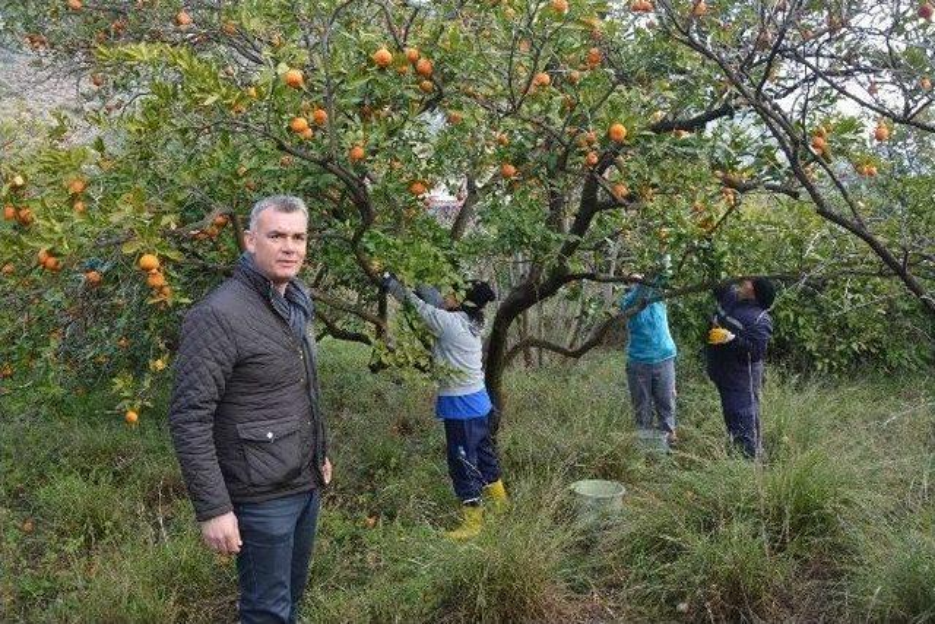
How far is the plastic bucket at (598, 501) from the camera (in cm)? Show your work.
Edges: (570, 490), (626, 491)
Real span: about 28.7 cm
Apparent span = sqrt((626 - 570)^2 + (491 - 490)^2) = 56 px
Focal length: about 820 px
Distance = focal length * real span / apparent span = 820 * 28.7 / 56 = 420.2 cm
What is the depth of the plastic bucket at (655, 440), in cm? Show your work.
Edges: (637, 441), (668, 441)
Real span: about 20.0 cm
Apparent span = 668 - 637 = 31 px
Distance = focal length * real span / apparent span = 820 * 20.0 / 31 = 529.0 cm
